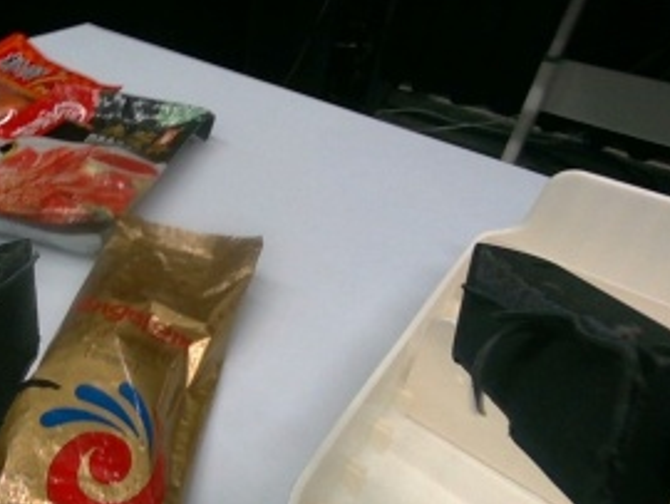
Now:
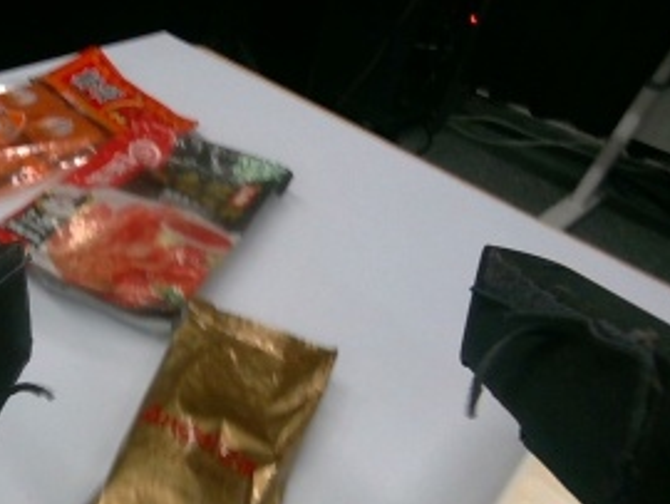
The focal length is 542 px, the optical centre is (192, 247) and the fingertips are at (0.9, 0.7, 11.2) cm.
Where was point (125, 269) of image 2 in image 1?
[51, 193]
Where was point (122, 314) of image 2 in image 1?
[51, 233]
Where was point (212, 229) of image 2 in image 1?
[138, 160]
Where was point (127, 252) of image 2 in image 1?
[53, 179]
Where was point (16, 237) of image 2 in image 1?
out of view
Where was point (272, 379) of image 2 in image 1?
[202, 273]
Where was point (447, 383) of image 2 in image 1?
[373, 271]
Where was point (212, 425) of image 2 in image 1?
[143, 306]
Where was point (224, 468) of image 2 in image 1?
[158, 341]
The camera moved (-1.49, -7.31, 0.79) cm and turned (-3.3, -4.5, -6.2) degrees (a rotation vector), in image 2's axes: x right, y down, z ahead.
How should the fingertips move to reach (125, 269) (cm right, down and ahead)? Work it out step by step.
In image 1: (51, 193)
Lens distortion: small
With the camera's turn undone = (51, 193) rotated by (3.3, 4.5, 6.2) degrees = (103, 150)
Shift in y = 150 - 269 = -119 px
Pixels from centre = 150 - 247 = -97 px
Depth = (focal length × move down - pixels from centre × move ahead) / shift = (542 × (-7.31) - (-97) × 0.79) / (-119) = (-3962.02 - (-76.63)) / (-119) = -3885.39 / (-119) = 32.7 cm
Right of the camera = (x - centre x) × depth / focal length = (125 - 192) × 32.7 / 542 = -4.0 cm
Down from the camera = (y - centre y) × depth / focal length = (269 - 247) × 32.7 / 542 = 1.3 cm
Offset = (right, down, depth) - fingertips = (-4.0, 1.3, 32.7) - (0.9, 0.7, 11.2) = (-4.9, 0.6, 21.5) cm
If I closed now, would that point be between the fingertips? no
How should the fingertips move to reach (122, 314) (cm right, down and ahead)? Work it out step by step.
In image 1: (51, 233)
Lens distortion: small
With the camera's turn undone = (51, 233) rotated by (3.3, 4.5, 6.2) degrees = (99, 190)
Shift in y = 190 - 314 = -124 px
Pixels from centre = 190 - 247 = -57 px
Depth = (focal length × move down - pixels from centre × move ahead) / shift = (542 × (-7.31) - (-57) × 0.79) / (-124) = (-3962.02 - (-45.03)) / (-124) = -3916.99 / (-124) = 31.6 cm
Right of the camera = (x - centre x) × depth / focal length = (122 - 192) × 31.6 / 542 = -4.1 cm
Down from the camera = (y - centre y) × depth / focal length = (314 - 247) × 31.6 / 542 = 3.9 cm
Offset = (right, down, depth) - fingertips = (-4.1, 3.9, 31.6) - (0.9, 0.7, 11.2) = (-5.0, 3.2, 20.4) cm
If I closed now, would that point be between the fingertips? no
